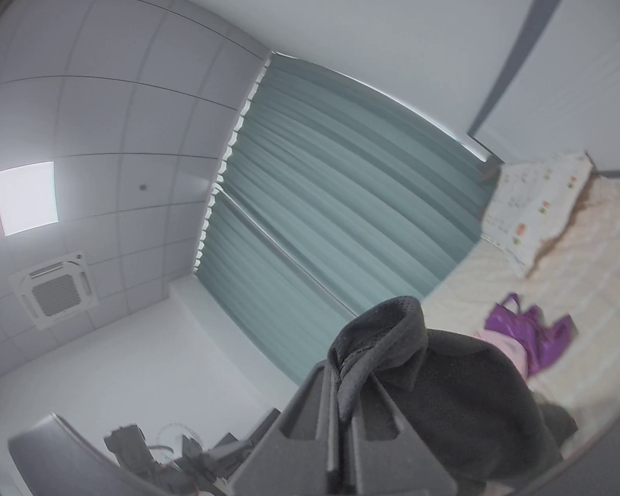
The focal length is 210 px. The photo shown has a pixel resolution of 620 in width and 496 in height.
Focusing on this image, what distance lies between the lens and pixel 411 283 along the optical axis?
5.205 ft

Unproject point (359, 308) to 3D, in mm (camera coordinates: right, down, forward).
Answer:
(471, 584, 1886)

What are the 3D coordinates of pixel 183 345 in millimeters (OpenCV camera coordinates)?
(-1891, 1404, 2623)

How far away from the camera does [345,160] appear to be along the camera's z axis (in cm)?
164.0

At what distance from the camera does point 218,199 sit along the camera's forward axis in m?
2.543

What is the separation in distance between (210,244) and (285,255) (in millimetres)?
1349

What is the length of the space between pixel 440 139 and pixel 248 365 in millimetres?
3307

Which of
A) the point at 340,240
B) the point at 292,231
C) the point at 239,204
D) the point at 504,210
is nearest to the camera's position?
the point at 504,210

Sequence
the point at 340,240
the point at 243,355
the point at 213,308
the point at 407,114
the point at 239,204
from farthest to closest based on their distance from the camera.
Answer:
the point at 213,308, the point at 243,355, the point at 239,204, the point at 340,240, the point at 407,114

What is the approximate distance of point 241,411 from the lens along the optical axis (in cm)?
225.8

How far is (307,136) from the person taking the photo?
1760 mm

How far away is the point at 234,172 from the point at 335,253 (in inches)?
60.26

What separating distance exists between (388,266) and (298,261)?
35.47 inches

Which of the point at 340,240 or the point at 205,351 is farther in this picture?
the point at 205,351

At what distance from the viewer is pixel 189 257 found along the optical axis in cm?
300.1

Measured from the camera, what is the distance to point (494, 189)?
3.687 ft

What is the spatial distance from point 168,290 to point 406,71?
12.890 feet

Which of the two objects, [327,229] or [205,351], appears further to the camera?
[205,351]

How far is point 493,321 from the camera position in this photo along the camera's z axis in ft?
1.396

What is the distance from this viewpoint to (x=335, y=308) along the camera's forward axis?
6.628 feet

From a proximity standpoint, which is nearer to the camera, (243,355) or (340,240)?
(340,240)

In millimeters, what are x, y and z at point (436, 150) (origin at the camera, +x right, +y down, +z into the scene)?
(927, -742, 1283)

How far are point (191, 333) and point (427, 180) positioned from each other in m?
3.567
